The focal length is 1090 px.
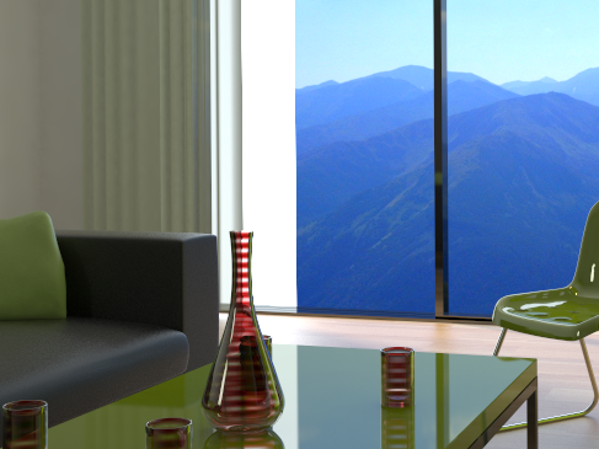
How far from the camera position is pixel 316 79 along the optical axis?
1168cm

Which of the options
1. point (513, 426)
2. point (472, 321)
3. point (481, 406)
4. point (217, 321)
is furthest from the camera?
point (472, 321)

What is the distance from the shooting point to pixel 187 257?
356 cm

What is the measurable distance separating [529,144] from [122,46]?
6391 mm

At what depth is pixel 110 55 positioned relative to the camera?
20.2 feet

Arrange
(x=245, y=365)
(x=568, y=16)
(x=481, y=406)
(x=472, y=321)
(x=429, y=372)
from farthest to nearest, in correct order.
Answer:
(x=568, y=16) > (x=472, y=321) > (x=429, y=372) > (x=481, y=406) > (x=245, y=365)

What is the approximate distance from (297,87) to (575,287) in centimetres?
837

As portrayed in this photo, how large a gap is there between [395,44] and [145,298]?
854cm

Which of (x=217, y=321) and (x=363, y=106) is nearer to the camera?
(x=217, y=321)

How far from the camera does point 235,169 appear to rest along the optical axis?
5.90 meters

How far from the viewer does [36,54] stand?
647cm

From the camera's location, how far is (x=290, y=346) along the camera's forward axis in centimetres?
314

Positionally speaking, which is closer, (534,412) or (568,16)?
(534,412)

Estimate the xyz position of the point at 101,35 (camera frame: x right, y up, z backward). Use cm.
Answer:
(-111, 107, -619)

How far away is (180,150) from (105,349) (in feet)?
9.81

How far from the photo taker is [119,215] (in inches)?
246

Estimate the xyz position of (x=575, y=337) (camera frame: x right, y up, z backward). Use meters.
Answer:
(0.76, -0.31, -2.97)

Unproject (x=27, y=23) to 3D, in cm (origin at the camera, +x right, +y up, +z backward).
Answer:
(-156, 116, -639)

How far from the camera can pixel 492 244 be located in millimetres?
11681

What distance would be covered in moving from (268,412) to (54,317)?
1.55 meters

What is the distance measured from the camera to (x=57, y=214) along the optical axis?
6518mm

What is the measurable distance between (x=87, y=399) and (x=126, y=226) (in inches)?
127
